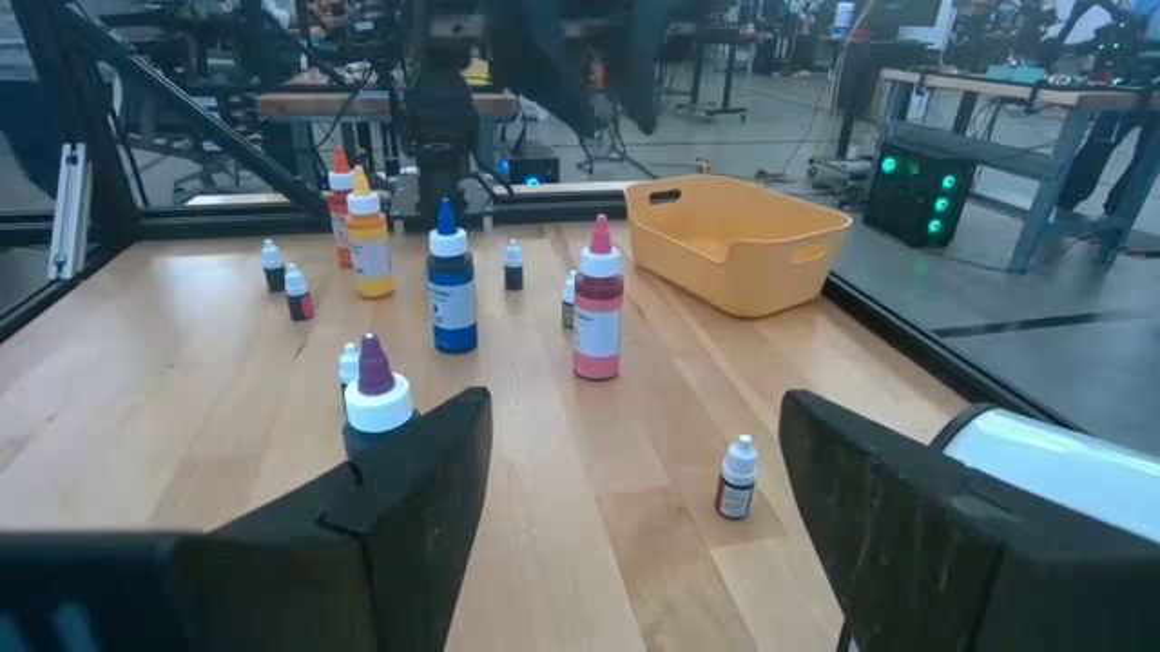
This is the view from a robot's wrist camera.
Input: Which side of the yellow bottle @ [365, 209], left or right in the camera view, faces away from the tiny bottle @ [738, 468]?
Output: left
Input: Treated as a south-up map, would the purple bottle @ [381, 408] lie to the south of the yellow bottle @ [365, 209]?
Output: no
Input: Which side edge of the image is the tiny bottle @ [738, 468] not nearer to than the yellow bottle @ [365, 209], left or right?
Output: left
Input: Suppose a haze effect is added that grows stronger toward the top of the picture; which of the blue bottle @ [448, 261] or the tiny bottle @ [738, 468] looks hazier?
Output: the blue bottle
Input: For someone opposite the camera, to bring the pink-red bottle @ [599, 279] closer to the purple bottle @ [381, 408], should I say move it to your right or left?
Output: right
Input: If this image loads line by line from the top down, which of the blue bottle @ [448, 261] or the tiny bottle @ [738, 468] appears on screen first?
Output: the blue bottle
